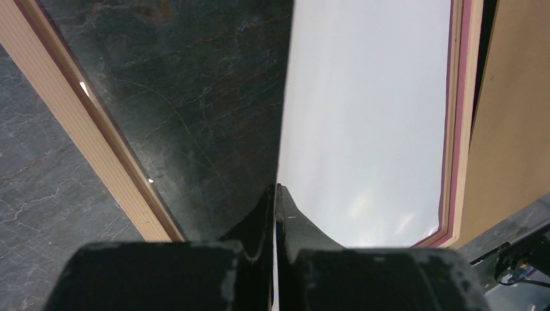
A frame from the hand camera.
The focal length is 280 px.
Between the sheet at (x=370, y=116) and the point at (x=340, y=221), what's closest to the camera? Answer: sheet at (x=370, y=116)
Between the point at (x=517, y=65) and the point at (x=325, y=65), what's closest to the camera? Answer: point at (x=325, y=65)
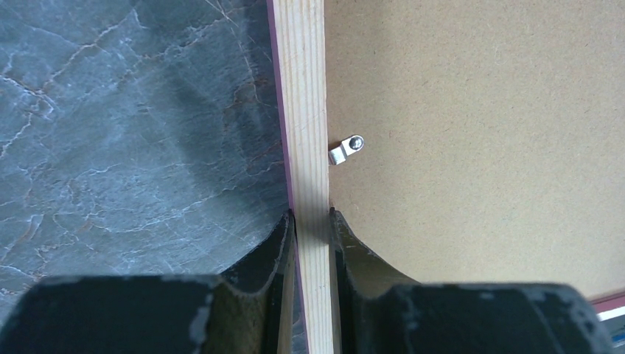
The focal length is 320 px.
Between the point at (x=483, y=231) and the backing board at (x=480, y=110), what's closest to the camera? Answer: backing board at (x=480, y=110)
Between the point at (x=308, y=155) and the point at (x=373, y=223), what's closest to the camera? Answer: point at (x=308, y=155)
